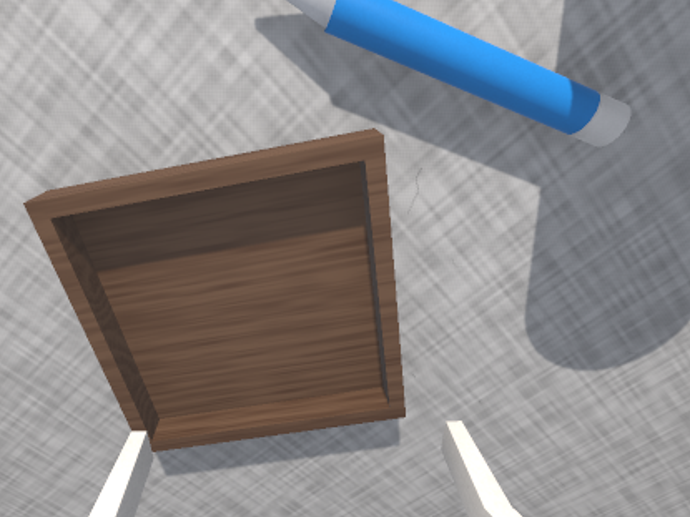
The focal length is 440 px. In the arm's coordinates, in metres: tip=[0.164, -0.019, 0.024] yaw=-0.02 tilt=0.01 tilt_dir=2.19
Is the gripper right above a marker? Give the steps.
Marker: at (453, 57)
Going straight down, the gripper lands at: (293, 312)
Offset right in the image ≈ 0.054 m
Offset up in the image ≈ 0.101 m
Image right, in the arm's axes = (cos(yaw), sin(yaw)) = (cos(-0.02), sin(-0.02)) = (1.000, -0.020)
Image up, in the arm's axes = (-sin(yaw), cos(yaw)) = (0.020, 1.000)
Move = offset right × image right + offset up × image up = 0.054 × (1.000, -0.020) + 0.101 × (0.020, 1.000) = (0.056, 0.100) m
Goal = tip + move = (0.164, -0.019) + (0.056, 0.100) = (0.220, 0.081) m
Length of the move = √(0.056² + 0.100²) = 0.115 m
Lined up (within 0.02 m)? 0.115 ≥ 0.02, so no
